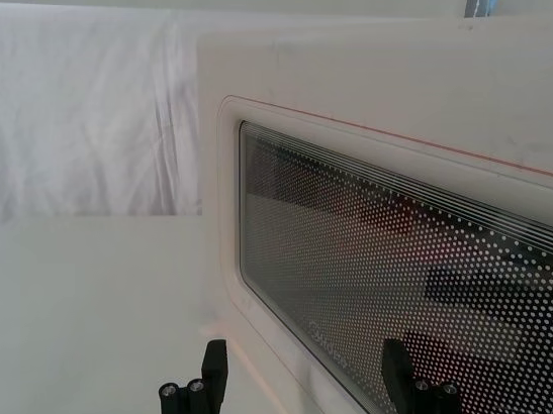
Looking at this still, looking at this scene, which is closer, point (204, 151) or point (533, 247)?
point (533, 247)

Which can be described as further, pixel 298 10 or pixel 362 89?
pixel 298 10

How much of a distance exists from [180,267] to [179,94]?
29.9 centimetres

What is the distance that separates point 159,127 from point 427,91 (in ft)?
1.90

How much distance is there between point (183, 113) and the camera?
2.153 feet

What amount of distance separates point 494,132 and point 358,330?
125 millimetres

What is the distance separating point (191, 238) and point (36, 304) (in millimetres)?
205

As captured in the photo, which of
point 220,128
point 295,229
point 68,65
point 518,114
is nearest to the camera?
point 518,114

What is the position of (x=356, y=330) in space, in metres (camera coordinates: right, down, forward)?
(0.043, 0.066, 0.211)

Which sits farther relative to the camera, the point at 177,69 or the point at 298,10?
the point at 298,10

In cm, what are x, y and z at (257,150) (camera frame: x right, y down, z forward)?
(-1.3, -3.7, 26.8)

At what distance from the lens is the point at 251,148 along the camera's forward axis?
0.28 meters

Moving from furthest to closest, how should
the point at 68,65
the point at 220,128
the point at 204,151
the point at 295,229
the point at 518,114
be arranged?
the point at 68,65 > the point at 204,151 > the point at 220,128 > the point at 295,229 > the point at 518,114

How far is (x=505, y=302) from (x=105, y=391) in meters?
0.30

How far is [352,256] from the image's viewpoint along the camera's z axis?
205mm

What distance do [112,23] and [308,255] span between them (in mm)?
544

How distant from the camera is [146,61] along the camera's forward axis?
2.049ft

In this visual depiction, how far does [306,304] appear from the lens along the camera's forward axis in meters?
0.25

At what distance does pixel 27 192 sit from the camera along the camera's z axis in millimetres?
676

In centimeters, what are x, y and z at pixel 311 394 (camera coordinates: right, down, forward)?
(2.3, 12.0, 25.3)

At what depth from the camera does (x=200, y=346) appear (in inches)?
14.31

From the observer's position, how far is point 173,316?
1.328 ft

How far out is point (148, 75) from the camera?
2.074 feet
